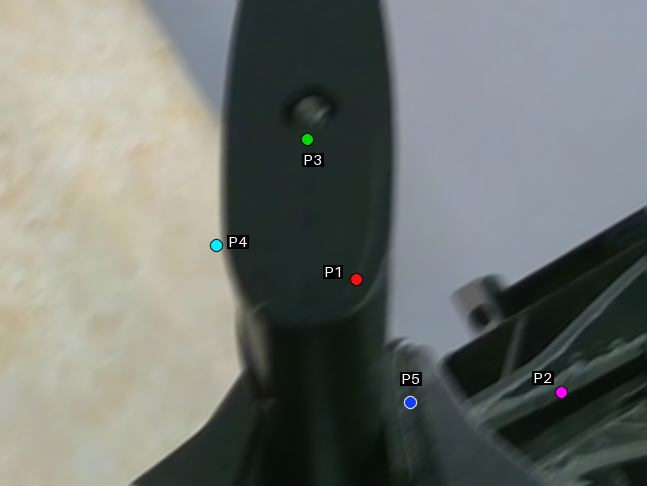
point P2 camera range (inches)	7.6
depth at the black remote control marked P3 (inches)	3.2
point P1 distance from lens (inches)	3.0
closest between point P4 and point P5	point P5
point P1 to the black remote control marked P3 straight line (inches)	0.5
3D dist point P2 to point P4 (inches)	22.9
